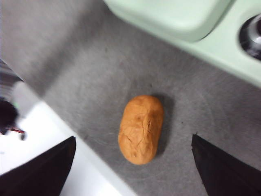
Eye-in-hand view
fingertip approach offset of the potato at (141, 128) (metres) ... 0.097
